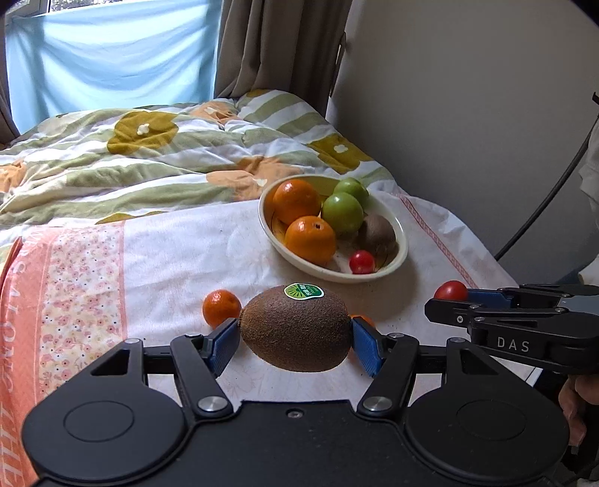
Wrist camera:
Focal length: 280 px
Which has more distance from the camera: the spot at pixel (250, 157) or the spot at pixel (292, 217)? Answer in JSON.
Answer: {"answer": "spot at pixel (250, 157)"}
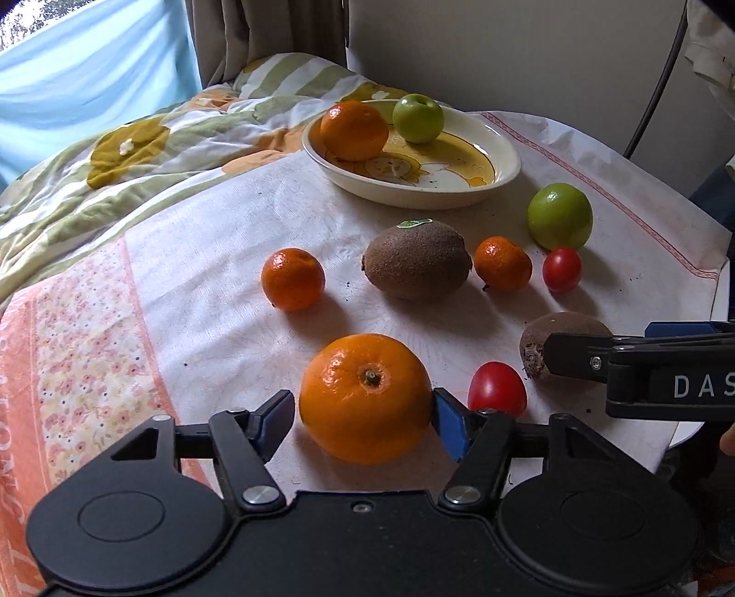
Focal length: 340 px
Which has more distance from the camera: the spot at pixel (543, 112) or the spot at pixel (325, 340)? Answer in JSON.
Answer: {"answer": "spot at pixel (543, 112)"}
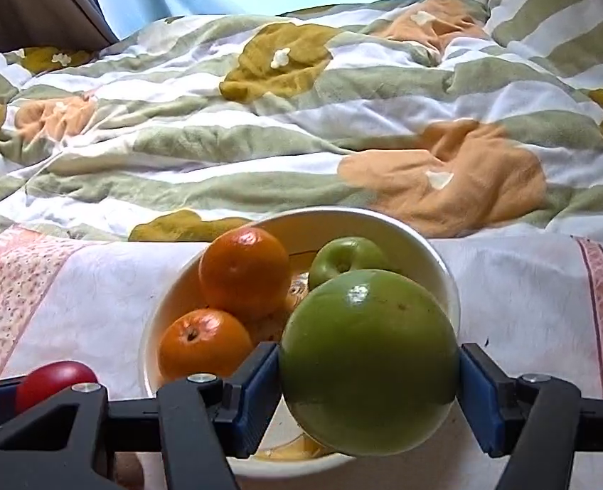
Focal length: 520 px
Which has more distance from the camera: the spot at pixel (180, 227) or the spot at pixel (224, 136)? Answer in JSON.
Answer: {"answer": "spot at pixel (224, 136)"}
